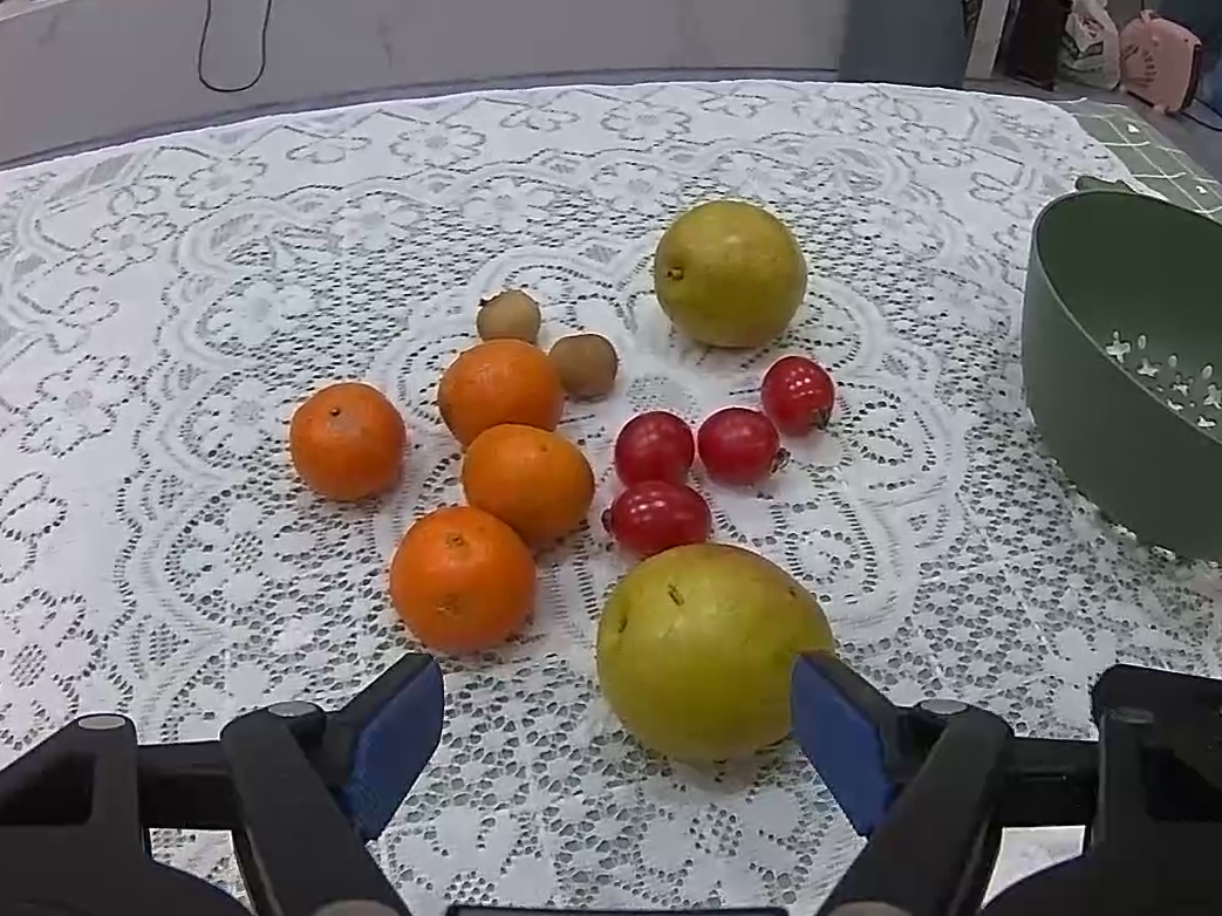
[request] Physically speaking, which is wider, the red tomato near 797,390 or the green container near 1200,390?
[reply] the green container
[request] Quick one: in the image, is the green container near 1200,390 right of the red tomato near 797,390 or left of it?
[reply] right
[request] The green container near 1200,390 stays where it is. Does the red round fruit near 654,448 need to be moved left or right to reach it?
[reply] right
